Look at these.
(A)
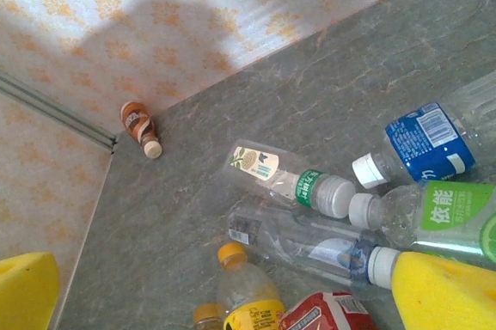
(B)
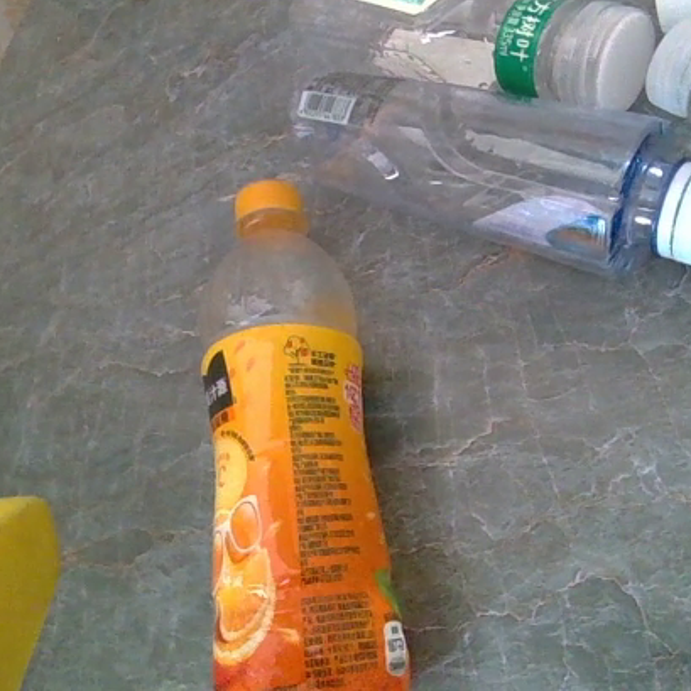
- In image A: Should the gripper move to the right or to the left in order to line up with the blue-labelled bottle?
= right
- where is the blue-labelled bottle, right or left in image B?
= right
